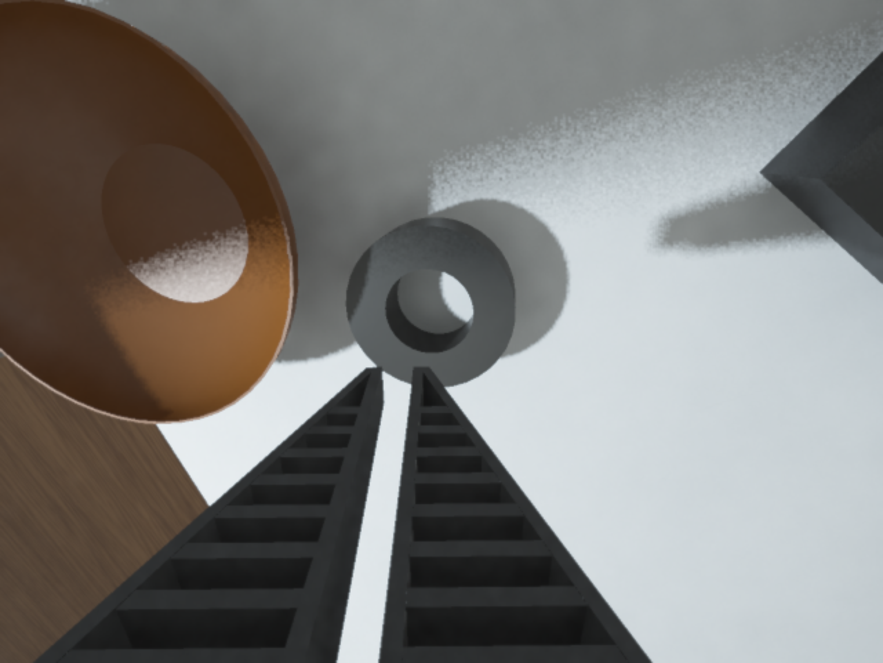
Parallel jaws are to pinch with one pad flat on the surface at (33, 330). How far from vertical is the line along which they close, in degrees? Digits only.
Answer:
58
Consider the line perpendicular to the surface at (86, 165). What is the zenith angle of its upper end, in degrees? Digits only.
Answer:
30
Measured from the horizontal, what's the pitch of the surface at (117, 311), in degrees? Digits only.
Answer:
34
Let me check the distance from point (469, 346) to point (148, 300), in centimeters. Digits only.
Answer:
14
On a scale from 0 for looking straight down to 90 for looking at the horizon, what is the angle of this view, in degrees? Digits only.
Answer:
24
